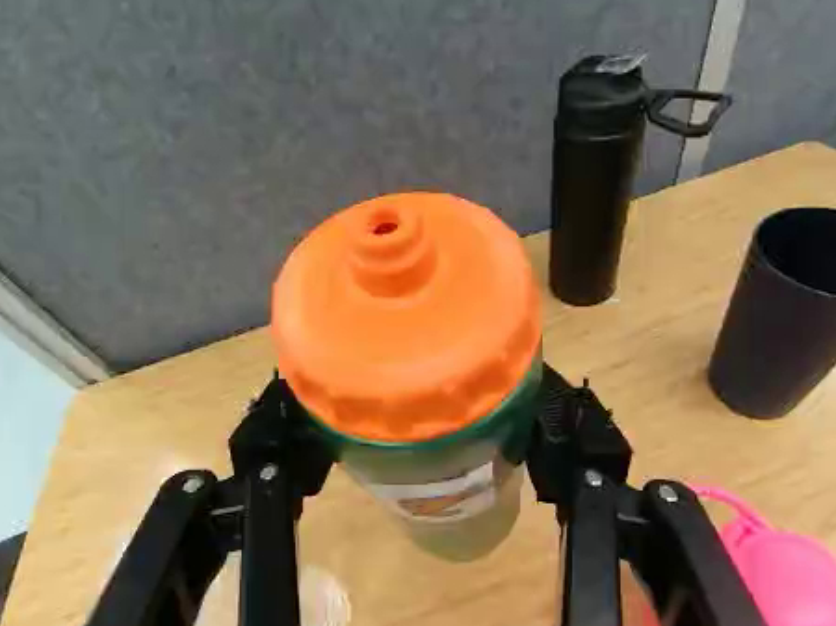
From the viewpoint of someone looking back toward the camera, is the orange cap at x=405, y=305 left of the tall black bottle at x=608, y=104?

no

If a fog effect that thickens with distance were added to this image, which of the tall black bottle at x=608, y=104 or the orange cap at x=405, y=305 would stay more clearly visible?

the orange cap

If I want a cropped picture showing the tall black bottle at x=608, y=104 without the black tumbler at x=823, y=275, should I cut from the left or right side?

right

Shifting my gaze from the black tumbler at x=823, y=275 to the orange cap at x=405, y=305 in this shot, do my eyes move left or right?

left

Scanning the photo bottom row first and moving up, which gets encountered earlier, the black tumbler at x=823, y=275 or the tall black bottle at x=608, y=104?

the black tumbler

